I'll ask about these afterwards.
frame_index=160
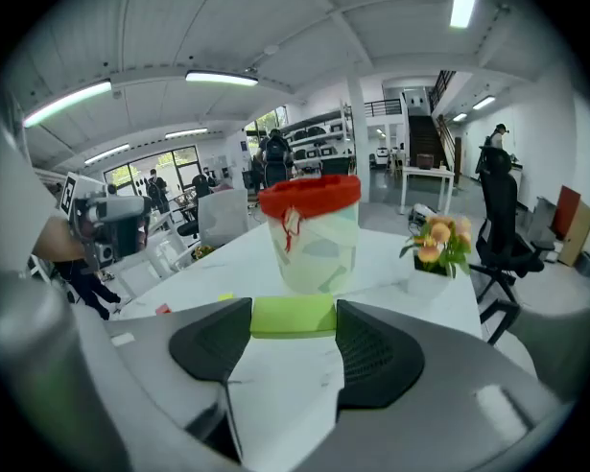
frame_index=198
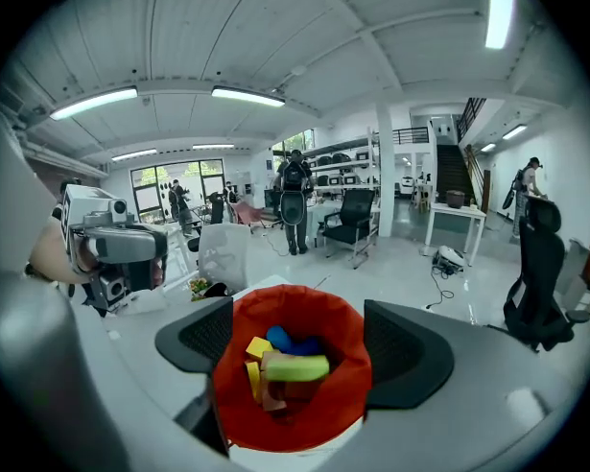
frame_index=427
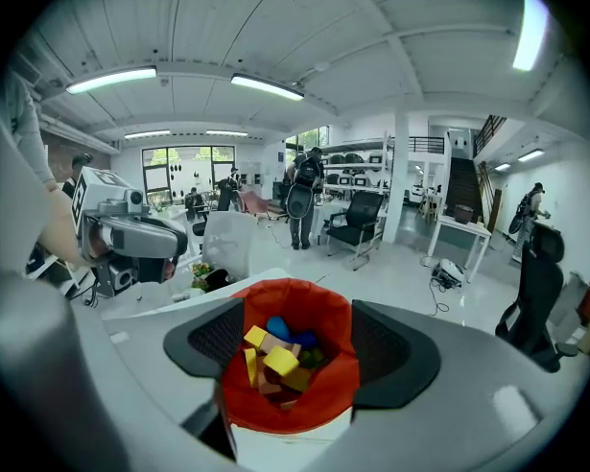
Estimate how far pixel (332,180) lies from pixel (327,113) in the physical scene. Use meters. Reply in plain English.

Close to 1.617 meters.

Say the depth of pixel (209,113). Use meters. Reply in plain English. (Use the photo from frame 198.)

Roughly 2.207 meters from the viewpoint.

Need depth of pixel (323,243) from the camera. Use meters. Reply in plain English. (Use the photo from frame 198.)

I'd say 2.654 meters.

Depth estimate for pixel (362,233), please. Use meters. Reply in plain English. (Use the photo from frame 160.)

It's about 0.436 meters away.

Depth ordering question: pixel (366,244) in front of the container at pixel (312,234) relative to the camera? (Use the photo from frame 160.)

No.

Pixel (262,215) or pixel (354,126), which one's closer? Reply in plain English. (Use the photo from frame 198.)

It's pixel (262,215).

